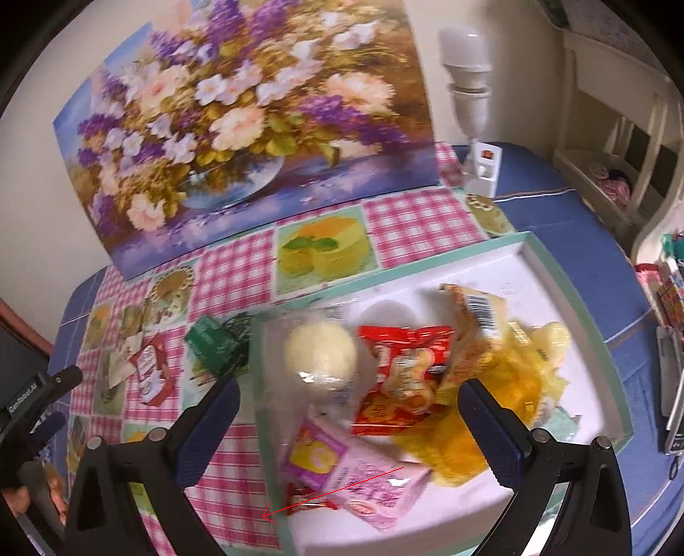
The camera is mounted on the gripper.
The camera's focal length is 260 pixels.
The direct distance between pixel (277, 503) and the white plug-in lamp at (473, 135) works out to 342mm.
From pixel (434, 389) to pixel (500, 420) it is 97mm.
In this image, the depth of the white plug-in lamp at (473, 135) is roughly 184mm.
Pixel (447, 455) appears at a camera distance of 126mm.
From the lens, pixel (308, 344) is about 189mm away.
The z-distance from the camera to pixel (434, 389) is 165mm.
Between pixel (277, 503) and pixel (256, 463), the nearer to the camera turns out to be pixel (277, 503).
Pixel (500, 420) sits 70mm from the camera.
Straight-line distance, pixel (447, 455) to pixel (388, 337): 91mm.
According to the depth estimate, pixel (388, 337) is 184mm from the camera.
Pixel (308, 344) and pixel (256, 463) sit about 119mm from each other.
